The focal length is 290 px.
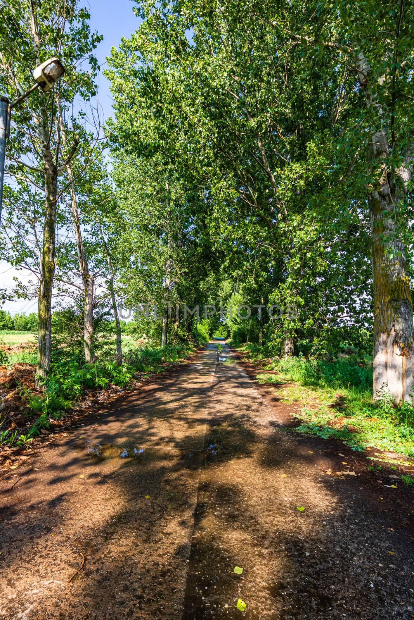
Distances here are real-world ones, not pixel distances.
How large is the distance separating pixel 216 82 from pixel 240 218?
4.55m

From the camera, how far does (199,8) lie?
9266 millimetres

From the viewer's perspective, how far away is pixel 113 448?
4.75m

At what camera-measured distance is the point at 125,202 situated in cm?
1571

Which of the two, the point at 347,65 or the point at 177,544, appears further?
the point at 347,65

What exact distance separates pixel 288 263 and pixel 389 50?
4.96 meters

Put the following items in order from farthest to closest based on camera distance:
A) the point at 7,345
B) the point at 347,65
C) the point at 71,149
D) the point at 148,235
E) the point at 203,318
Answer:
1. the point at 203,318
2. the point at 148,235
3. the point at 7,345
4. the point at 71,149
5. the point at 347,65

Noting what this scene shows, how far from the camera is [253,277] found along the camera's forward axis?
11.8m

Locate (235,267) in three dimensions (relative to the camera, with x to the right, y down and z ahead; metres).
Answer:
(1.33, -1.99, 13.41)

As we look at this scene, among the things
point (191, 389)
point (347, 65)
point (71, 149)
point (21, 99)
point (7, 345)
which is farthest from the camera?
point (7, 345)

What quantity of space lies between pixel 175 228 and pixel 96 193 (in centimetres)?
835

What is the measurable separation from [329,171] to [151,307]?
11494mm

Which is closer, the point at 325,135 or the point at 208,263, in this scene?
the point at 325,135

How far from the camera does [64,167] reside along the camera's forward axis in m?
7.82

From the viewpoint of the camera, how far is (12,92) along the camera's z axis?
7.00 metres

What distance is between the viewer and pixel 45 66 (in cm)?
416

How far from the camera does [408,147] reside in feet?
19.8

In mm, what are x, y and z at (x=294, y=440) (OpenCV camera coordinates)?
(1616, 2406, 5270)

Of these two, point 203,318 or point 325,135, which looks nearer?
point 325,135

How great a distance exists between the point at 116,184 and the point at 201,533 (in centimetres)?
1068

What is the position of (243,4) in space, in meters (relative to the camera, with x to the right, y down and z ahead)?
(1.09, -9.10, 8.49)

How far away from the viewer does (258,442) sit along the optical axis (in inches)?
201

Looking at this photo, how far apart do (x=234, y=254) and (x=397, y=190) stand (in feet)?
21.8
